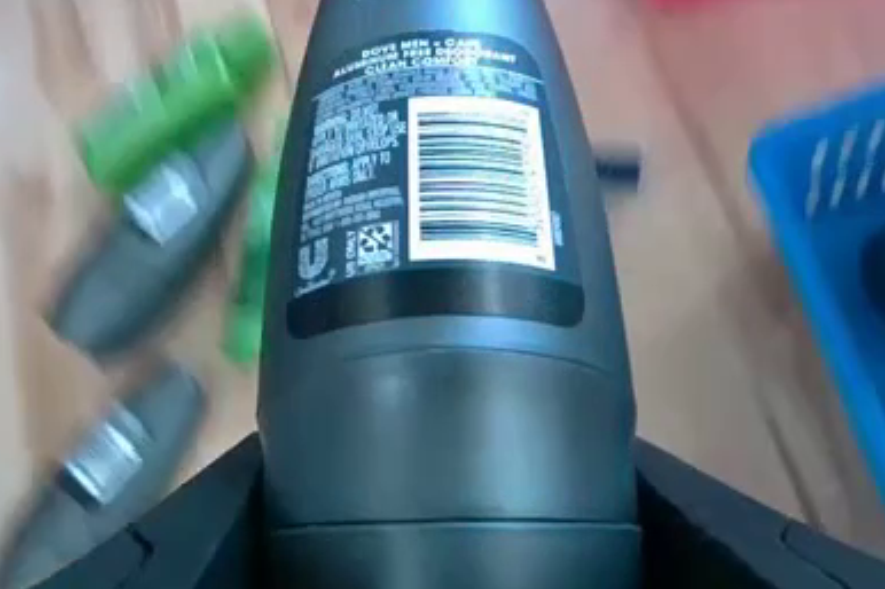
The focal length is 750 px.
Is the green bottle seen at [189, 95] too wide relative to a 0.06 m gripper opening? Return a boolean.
false
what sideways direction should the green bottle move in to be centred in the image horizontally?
right
